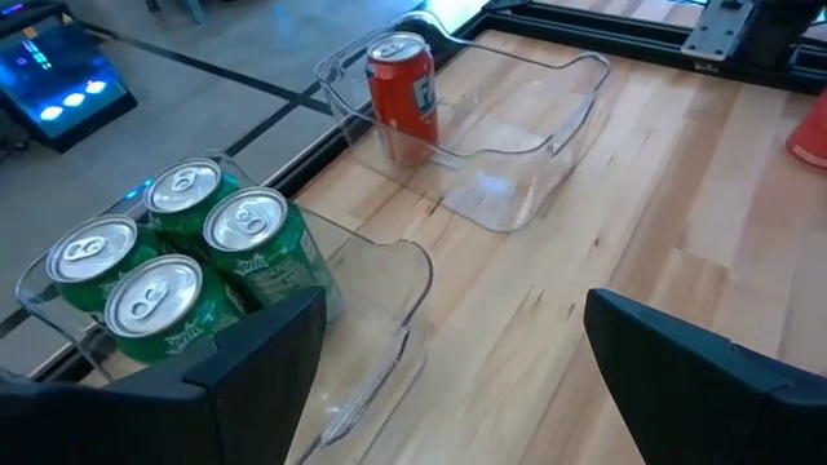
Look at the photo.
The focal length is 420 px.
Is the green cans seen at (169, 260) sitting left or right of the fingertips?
left
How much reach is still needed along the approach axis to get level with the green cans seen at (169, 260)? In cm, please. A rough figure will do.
about 13 cm
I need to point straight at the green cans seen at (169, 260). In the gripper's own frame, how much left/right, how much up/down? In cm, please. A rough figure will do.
left by 16 cm, down by 4 cm
